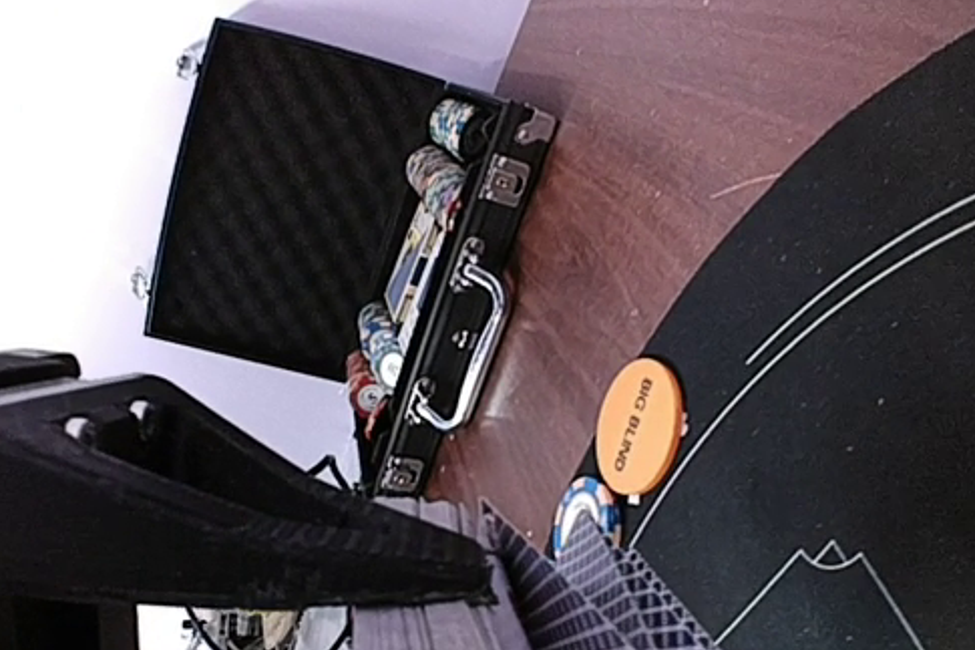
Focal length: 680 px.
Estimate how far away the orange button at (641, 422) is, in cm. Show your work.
Physical span ~ 4.8 cm
Edges: (617, 493), (661, 364)
Span in the image = sqrt((661 - 617)**2 + (493 - 364)**2) = 136 px
Depth = focal length * physical span / span in the image = 680 * 4.8 / 136 = 24.0 cm
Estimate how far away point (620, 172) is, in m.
0.291
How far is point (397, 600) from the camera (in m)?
0.084
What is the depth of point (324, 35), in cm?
51.0
